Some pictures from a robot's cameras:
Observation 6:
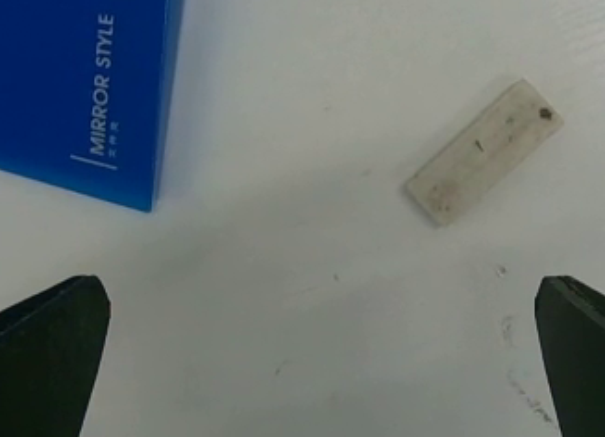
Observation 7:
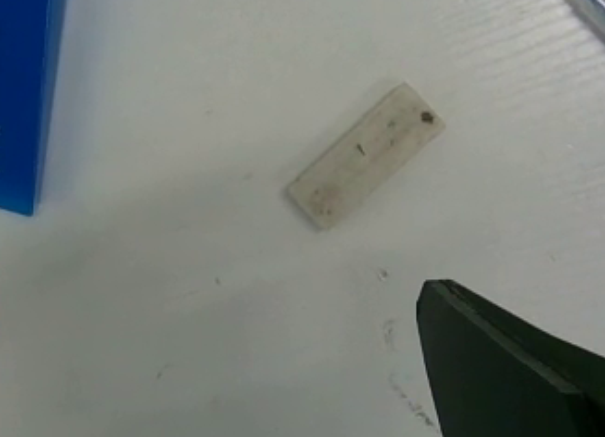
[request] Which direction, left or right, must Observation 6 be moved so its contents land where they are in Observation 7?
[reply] left
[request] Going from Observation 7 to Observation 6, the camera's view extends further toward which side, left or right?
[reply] left
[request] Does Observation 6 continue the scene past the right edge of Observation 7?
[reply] no
